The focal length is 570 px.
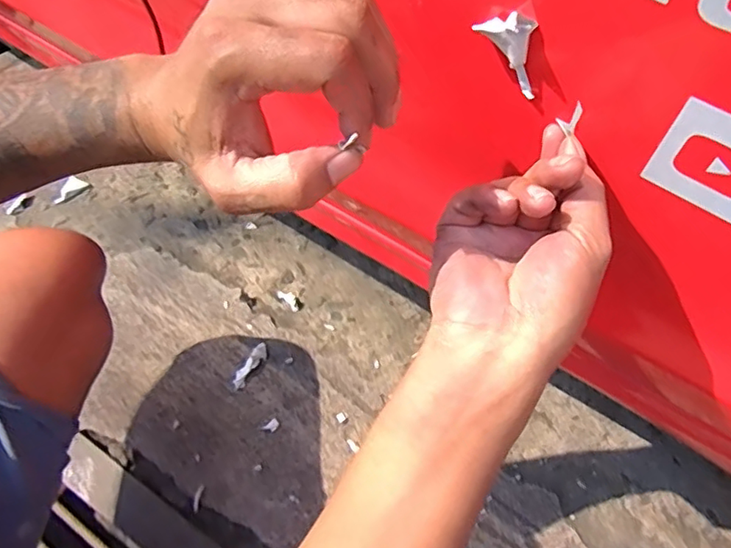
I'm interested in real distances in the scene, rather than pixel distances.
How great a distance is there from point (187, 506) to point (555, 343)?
22.10 inches

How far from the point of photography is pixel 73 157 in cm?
26.2

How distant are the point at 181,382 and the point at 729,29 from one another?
2.189 feet

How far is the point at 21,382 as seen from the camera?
1.559 feet

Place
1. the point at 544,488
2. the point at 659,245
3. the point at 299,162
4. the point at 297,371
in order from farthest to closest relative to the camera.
1. the point at 297,371
2. the point at 544,488
3. the point at 659,245
4. the point at 299,162

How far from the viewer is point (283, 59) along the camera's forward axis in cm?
19.2

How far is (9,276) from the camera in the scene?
19.53 inches

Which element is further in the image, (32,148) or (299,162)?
(32,148)

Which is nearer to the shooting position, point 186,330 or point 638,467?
point 638,467

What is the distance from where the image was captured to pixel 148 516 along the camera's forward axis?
66.3cm

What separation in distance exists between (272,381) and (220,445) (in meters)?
0.09

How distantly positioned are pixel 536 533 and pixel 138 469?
0.46 meters

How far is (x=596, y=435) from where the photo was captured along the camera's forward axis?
680 mm

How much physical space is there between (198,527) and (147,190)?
1.527 ft

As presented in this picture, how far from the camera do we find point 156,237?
81.9cm

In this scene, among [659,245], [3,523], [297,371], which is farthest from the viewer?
[297,371]

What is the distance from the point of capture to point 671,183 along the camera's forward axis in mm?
253

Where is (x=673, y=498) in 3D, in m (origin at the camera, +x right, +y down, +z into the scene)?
(0.361, 0.261, 0.639)

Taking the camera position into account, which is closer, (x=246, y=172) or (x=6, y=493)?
(x=246, y=172)

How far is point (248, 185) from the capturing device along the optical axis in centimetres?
21.9

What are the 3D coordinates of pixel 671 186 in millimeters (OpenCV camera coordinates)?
(145, -42, 254)

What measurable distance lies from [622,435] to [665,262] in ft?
1.50

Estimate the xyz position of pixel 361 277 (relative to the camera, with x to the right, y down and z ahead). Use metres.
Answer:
(-0.004, 0.004, 0.809)
